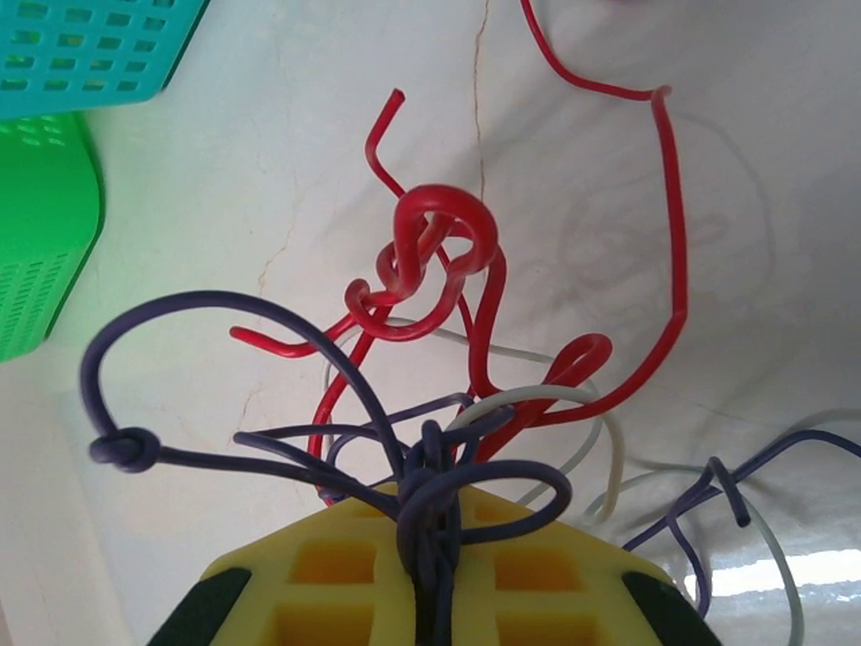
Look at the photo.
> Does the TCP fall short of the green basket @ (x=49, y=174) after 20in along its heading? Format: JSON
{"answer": false}
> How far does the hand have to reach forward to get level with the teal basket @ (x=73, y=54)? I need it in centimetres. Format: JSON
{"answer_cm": 14}
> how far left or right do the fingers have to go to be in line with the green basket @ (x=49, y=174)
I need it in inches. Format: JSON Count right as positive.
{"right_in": -7}
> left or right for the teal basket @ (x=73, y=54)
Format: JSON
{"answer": "left"}
